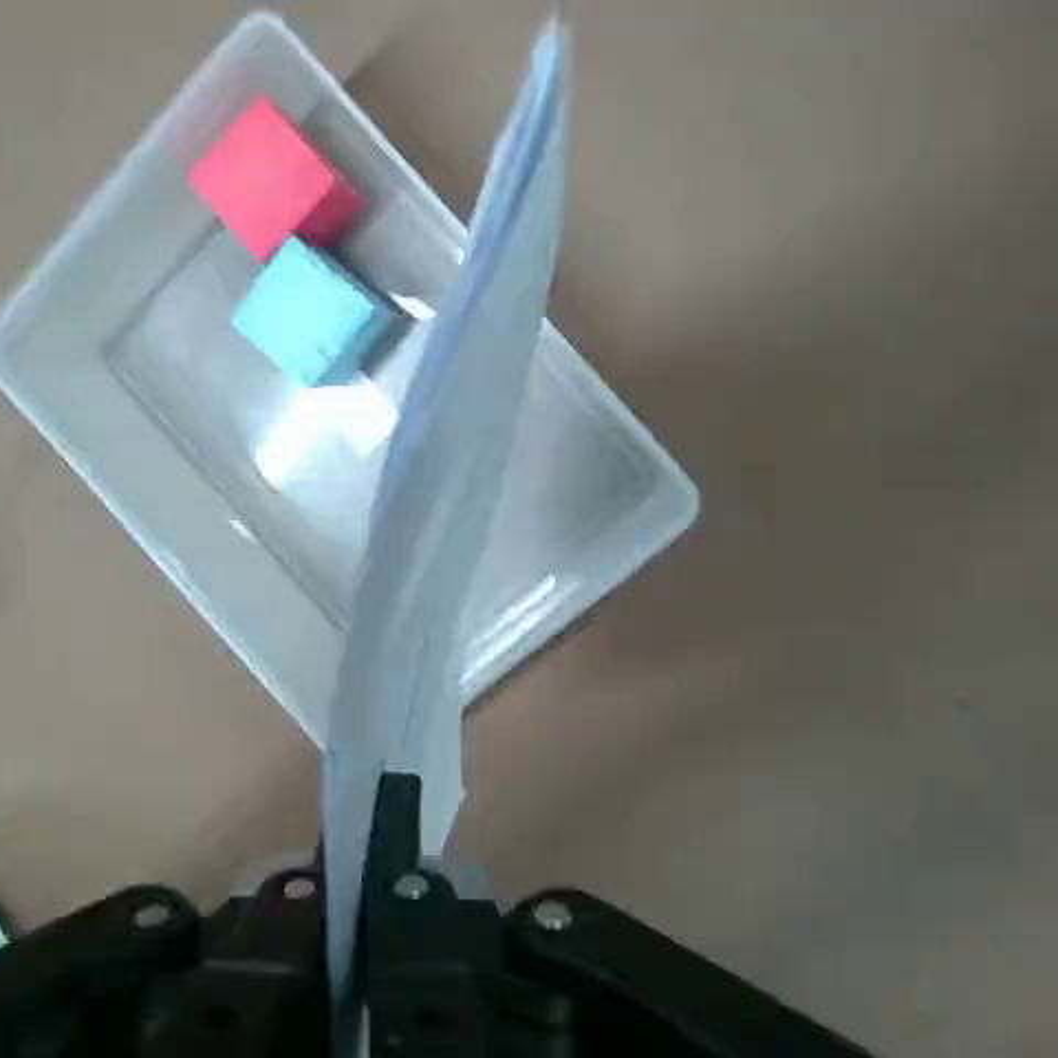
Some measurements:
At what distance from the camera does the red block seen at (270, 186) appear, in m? 0.453 m
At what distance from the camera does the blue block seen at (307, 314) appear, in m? 0.461 m
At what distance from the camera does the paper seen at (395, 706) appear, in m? 0.128 m
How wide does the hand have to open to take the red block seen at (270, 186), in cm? 7.9 cm
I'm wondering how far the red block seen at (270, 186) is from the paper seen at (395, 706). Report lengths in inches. 15.6 in
